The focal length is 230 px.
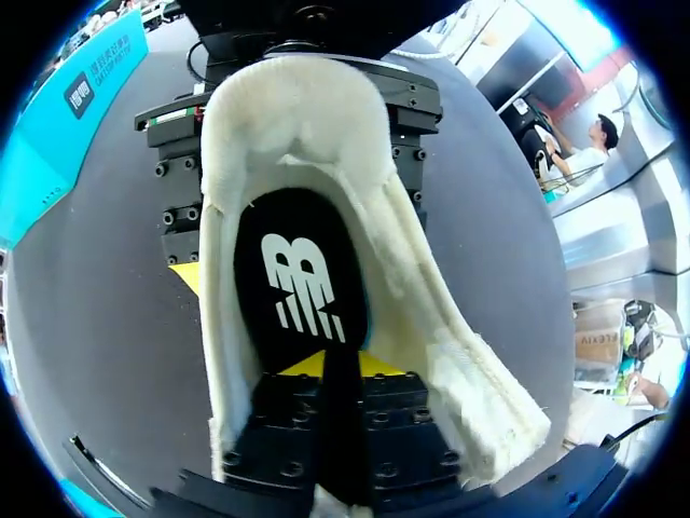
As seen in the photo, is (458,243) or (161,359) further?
(458,243)

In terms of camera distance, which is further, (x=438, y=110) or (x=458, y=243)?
(x=458, y=243)

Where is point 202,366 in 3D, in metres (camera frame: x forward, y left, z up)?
(0.116, 0.091, -0.066)

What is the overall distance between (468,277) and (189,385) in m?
0.230

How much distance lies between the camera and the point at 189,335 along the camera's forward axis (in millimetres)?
118

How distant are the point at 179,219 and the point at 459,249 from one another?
19.8cm

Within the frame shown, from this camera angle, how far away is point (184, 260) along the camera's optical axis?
77 millimetres

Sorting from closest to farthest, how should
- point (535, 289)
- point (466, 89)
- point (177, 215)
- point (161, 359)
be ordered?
point (177, 215), point (161, 359), point (535, 289), point (466, 89)

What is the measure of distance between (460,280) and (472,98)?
34.3cm

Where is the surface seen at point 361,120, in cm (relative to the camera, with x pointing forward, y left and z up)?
(4.4, -0.4, 3.2)

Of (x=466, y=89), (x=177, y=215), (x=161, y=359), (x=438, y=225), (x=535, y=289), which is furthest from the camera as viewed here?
(x=466, y=89)

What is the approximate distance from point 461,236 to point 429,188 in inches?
2.05

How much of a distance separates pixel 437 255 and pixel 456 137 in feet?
0.539

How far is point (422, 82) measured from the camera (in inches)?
2.66

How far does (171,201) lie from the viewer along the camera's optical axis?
0.231 feet

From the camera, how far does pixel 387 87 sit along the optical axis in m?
0.066

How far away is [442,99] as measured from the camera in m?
0.237

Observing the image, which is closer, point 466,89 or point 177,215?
point 177,215

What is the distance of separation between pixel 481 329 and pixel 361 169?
181 millimetres

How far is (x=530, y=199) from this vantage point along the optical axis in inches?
9.38

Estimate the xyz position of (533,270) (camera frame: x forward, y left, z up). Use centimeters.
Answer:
(20.5, -23.0, -0.7)

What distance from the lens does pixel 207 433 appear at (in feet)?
0.340

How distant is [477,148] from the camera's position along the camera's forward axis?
22.6 centimetres
